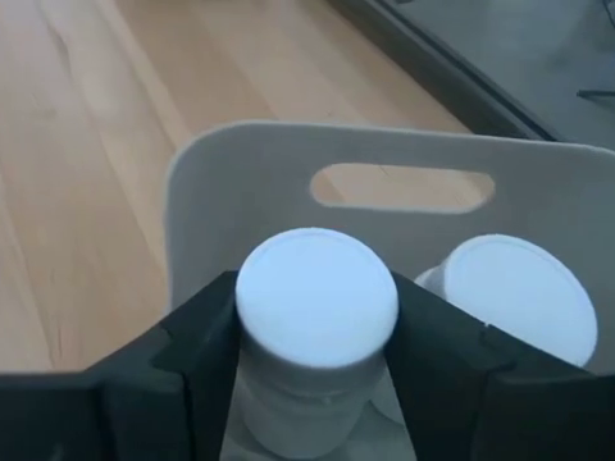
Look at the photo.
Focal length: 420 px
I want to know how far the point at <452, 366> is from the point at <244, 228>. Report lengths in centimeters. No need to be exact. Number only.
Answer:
8
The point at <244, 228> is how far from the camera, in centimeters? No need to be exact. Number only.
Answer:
13
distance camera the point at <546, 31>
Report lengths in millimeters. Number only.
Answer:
2278
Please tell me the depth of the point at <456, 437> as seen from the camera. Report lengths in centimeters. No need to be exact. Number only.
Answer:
7
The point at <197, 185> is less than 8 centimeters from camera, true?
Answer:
Nope.
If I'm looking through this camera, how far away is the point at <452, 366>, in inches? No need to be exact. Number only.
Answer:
3
